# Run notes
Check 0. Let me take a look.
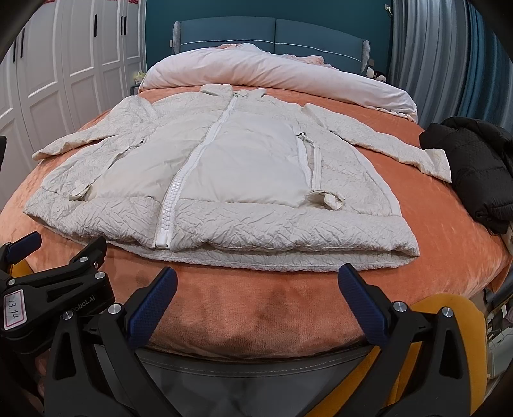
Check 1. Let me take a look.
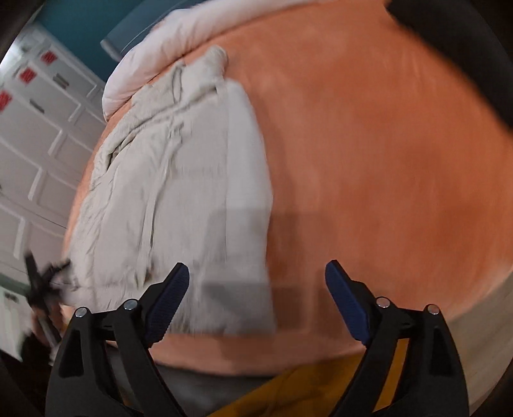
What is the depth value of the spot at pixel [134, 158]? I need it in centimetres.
26.3 cm
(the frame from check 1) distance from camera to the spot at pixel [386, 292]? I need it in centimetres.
11.8 cm
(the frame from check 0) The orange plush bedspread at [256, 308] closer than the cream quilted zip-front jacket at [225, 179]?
Yes
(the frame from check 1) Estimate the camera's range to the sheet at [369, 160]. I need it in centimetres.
16.1 cm
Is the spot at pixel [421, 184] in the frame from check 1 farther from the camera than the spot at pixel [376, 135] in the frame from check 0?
No
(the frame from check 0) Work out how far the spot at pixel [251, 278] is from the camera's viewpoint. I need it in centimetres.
15.8 cm
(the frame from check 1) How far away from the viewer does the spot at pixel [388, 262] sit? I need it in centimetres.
12.5 cm
